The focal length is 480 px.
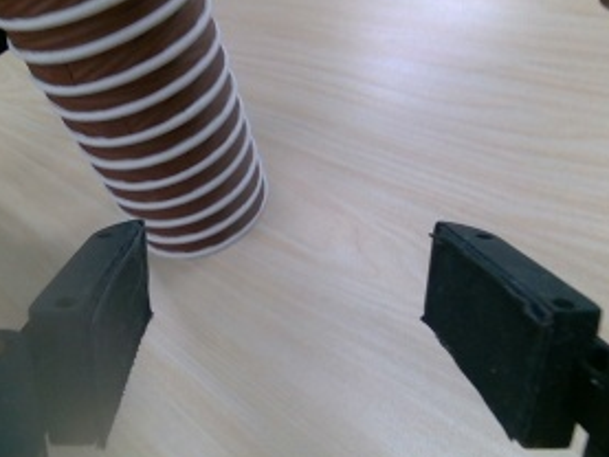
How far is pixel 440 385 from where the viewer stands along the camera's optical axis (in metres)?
0.203

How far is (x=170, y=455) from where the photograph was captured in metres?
0.199

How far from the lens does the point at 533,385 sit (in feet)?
0.254

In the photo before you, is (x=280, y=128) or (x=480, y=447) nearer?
(x=480, y=447)

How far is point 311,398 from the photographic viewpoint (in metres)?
0.207

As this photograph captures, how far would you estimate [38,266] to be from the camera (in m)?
0.283

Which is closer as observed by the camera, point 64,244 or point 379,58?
point 64,244

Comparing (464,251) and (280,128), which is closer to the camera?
(464,251)

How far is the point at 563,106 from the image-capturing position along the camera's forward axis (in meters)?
0.295

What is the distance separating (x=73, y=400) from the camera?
0.069m

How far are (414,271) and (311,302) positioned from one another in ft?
0.171

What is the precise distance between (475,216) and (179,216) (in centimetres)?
15.2

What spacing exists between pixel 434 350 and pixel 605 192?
121 mm

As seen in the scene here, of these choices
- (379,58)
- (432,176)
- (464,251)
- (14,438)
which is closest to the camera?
(14,438)

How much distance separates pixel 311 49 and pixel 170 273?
0.224m

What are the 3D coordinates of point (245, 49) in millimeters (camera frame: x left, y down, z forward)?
(52, -154, 405)

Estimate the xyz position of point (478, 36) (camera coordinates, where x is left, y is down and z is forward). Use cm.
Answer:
(-12.2, -13.7, 35.4)

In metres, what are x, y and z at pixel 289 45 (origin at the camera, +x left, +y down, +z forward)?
(0.014, -0.152, 0.395)

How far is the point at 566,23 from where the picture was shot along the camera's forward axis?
345mm

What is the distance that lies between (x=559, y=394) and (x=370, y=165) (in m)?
0.222

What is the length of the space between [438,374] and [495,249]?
0.128m

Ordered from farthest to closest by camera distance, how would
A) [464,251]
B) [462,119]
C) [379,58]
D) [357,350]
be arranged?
[379,58]
[462,119]
[357,350]
[464,251]

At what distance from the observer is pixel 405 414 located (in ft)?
0.650
